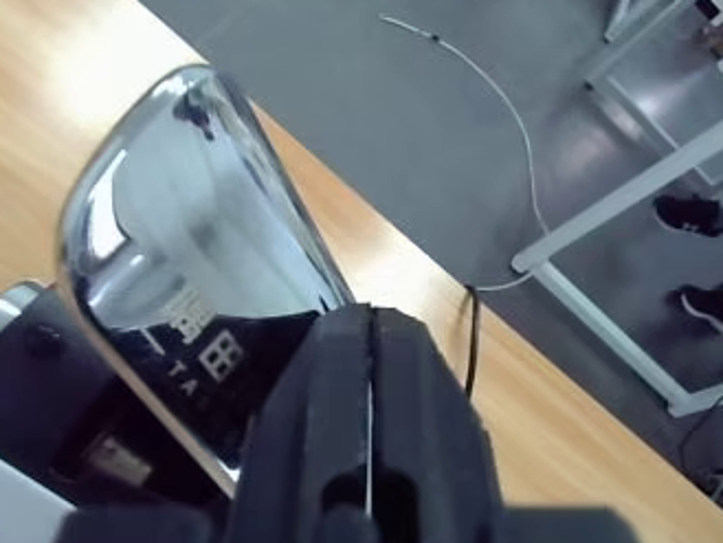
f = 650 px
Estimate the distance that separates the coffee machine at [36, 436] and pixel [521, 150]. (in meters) approximately 2.21 m
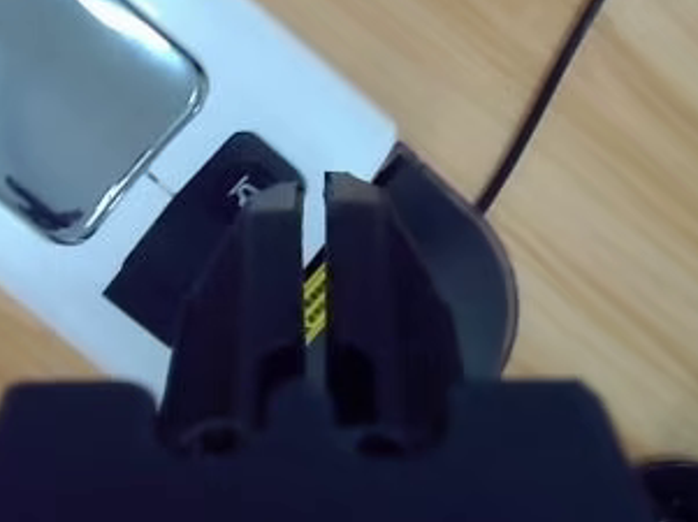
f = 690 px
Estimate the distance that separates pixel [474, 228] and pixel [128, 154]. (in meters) approximately 0.11 m
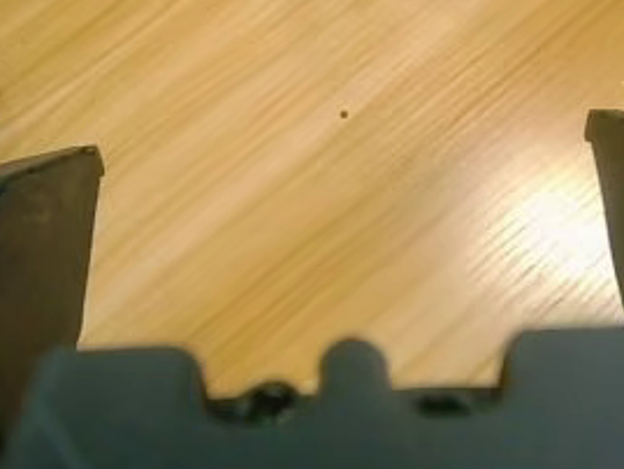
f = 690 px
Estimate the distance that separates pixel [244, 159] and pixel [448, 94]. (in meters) approximately 0.10 m
